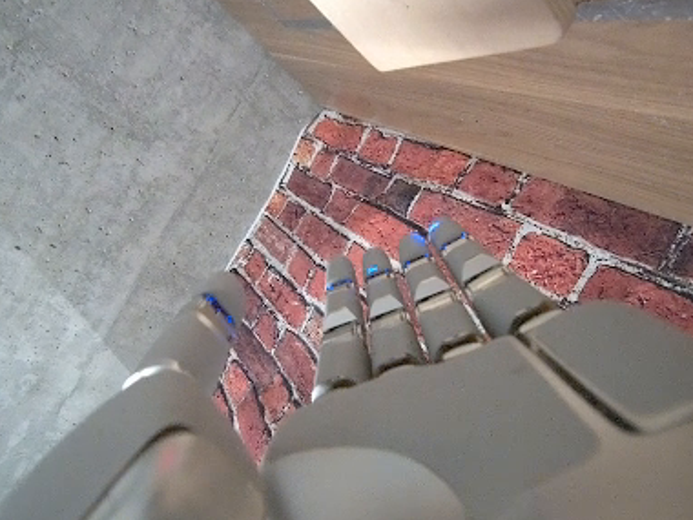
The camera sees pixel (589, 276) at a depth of 47.4 cm.
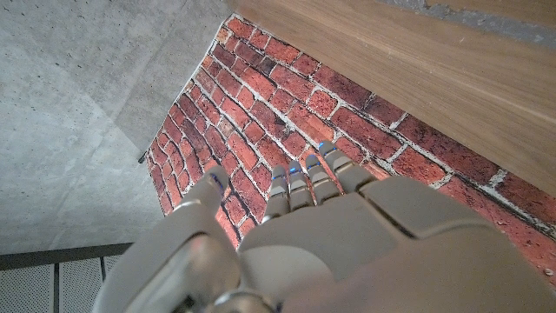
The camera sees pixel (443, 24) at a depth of 23.6 cm.
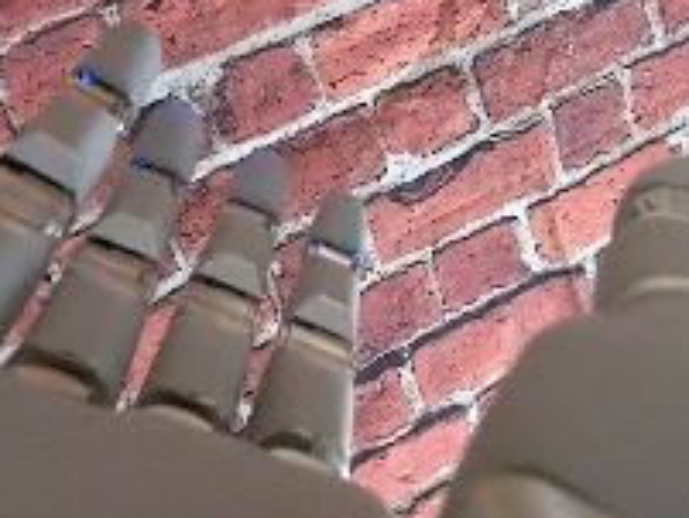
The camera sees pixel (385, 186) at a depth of 66.4 cm.
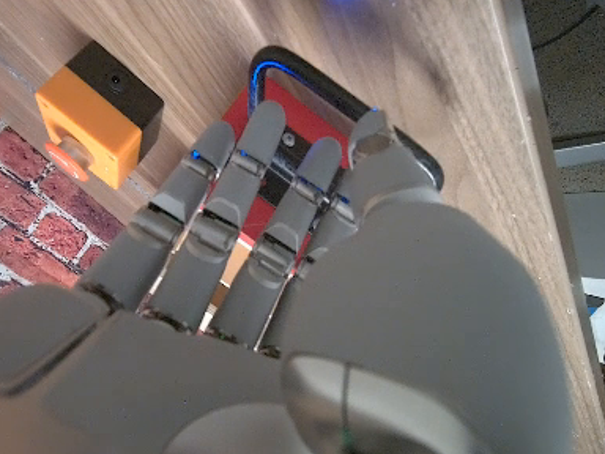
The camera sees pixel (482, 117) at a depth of 17.7 cm.
